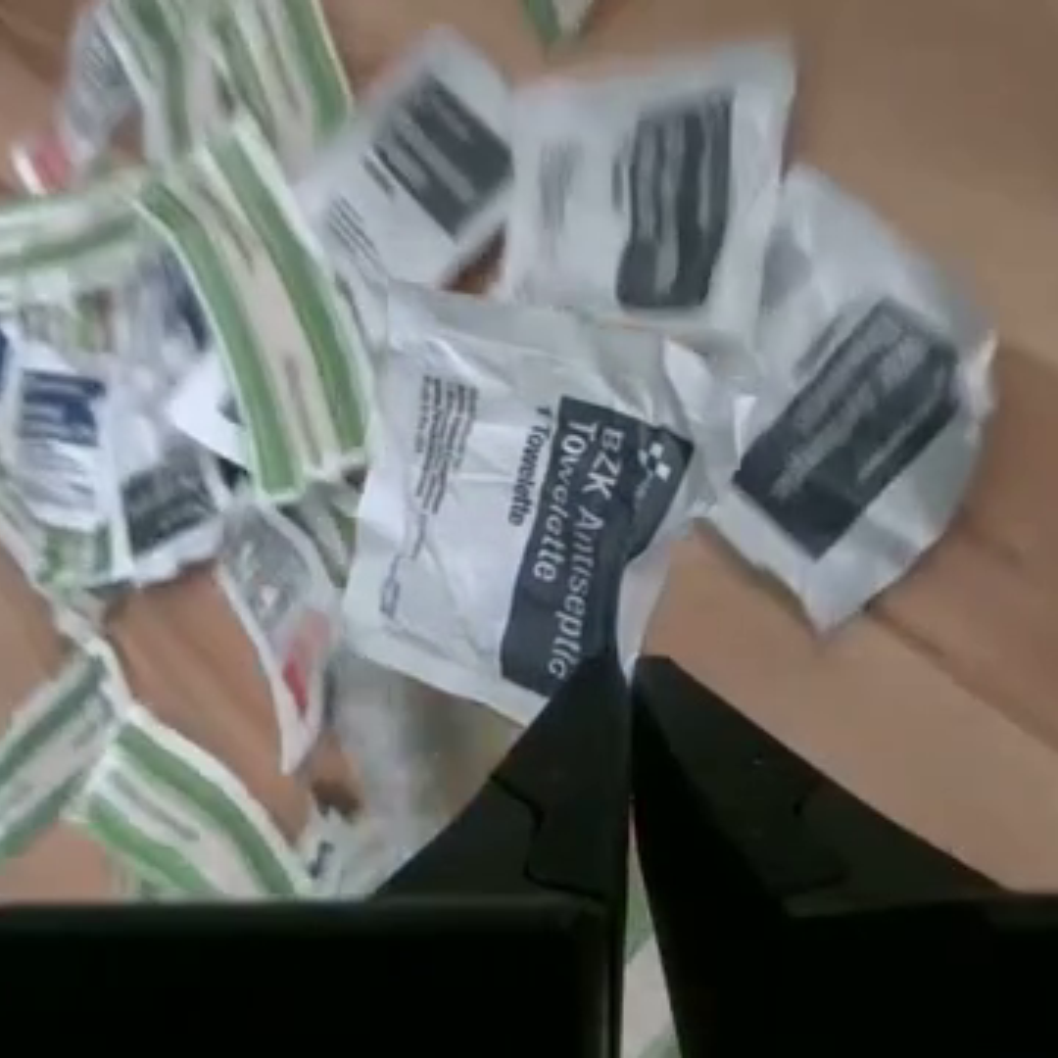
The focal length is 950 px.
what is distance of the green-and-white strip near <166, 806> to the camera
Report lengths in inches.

8.7 in

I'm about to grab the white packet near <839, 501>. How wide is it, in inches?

1.2 in

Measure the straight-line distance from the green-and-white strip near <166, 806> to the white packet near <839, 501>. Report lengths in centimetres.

17.0 cm

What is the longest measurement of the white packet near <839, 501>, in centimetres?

5.8 cm

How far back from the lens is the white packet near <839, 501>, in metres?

0.141 m

